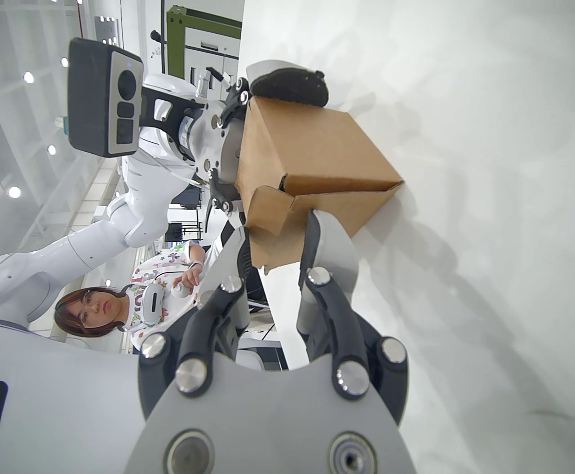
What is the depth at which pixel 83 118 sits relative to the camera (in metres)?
0.115

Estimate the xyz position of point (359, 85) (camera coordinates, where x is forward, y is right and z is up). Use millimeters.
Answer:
(157, 57, 103)

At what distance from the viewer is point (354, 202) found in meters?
0.127

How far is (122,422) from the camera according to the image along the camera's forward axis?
29.6 centimetres

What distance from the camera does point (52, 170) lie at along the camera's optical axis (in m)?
3.854

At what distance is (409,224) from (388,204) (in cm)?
2.0

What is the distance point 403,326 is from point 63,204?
6.268m

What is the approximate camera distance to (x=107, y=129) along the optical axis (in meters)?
0.118

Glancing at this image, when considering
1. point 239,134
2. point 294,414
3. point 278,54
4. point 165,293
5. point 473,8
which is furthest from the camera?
point 165,293

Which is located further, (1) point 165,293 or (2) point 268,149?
(1) point 165,293

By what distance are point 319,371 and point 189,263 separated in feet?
3.182

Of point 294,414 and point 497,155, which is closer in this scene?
point 294,414

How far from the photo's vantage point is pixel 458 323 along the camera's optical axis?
101 mm

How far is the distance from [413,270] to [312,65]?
21.3 cm

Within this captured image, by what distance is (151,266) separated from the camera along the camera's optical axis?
0.943m

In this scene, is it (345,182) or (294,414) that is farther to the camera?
(345,182)

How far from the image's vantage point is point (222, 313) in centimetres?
7.5

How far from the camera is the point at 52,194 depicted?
389.9cm

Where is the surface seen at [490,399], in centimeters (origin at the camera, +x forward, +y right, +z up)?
(8.6, 9.7, -8.3)

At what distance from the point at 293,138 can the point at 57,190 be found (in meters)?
6.081

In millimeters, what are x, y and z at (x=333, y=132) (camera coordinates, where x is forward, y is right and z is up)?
(142, 33, 61)

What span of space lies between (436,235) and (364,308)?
84mm

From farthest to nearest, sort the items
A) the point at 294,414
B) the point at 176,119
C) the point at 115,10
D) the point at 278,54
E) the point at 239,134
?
the point at 115,10, the point at 278,54, the point at 176,119, the point at 239,134, the point at 294,414
